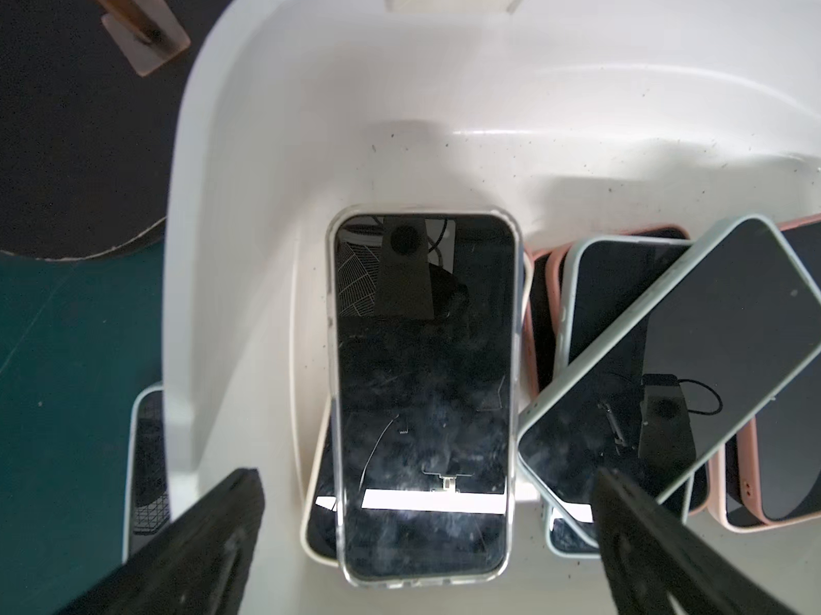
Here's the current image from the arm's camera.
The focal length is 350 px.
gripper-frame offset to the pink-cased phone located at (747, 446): 7 inches right / 2 inches down / 3 inches forward
